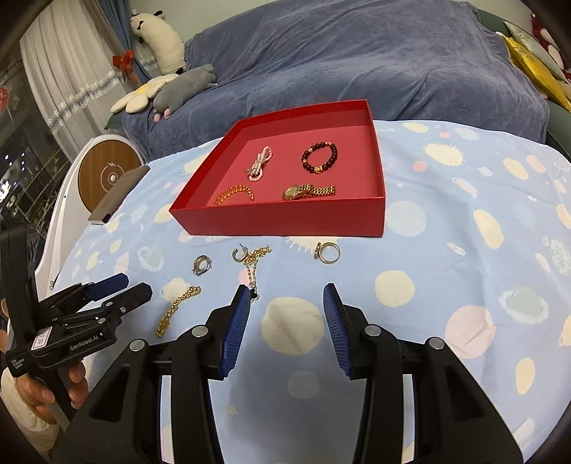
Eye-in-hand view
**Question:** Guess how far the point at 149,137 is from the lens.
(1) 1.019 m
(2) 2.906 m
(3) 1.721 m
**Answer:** 1

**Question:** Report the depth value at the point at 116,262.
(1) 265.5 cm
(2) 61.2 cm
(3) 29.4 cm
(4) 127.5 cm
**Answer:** 3

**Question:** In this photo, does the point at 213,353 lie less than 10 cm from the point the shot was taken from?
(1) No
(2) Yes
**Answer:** 2

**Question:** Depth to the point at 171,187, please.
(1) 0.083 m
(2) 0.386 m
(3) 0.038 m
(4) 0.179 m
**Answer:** 2

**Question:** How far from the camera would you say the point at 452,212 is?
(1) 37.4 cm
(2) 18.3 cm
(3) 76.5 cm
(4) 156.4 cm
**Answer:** 2

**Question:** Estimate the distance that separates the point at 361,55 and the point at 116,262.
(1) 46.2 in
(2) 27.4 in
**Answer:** 1

